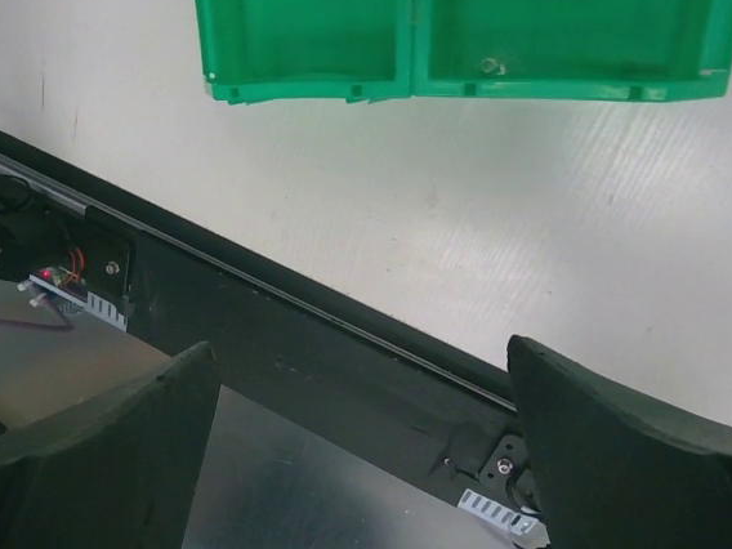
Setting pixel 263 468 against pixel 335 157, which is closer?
pixel 335 157

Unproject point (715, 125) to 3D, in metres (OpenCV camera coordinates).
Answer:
(0.237, -0.101, 0.339)

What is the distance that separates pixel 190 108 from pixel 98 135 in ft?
0.368

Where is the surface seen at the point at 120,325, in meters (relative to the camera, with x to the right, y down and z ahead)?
(-0.282, 0.059, 0.566)

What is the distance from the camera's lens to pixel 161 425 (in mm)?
105

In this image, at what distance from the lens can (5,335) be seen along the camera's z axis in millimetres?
638

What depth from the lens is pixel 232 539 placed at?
641 millimetres

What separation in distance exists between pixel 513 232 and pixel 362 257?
0.435 ft

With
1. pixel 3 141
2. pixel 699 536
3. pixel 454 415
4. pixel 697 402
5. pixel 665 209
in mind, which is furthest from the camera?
pixel 3 141

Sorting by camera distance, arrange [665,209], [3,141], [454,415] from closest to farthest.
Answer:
[665,209] < [454,415] < [3,141]

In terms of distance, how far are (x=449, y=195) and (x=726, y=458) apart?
361 millimetres

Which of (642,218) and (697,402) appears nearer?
(642,218)

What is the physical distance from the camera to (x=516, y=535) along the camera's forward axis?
0.503m

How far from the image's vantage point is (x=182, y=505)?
0.116m

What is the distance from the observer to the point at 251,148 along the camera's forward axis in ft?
1.470

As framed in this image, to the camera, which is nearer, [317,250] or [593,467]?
[593,467]

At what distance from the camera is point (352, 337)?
0.482 m

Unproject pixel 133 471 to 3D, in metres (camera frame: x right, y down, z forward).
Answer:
(-0.044, 0.037, 0.093)

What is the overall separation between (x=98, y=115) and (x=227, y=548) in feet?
1.805

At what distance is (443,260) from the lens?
0.431 metres

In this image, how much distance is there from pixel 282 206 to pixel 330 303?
0.331 feet

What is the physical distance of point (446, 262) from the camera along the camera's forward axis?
43.0 centimetres

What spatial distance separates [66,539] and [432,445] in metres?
0.456
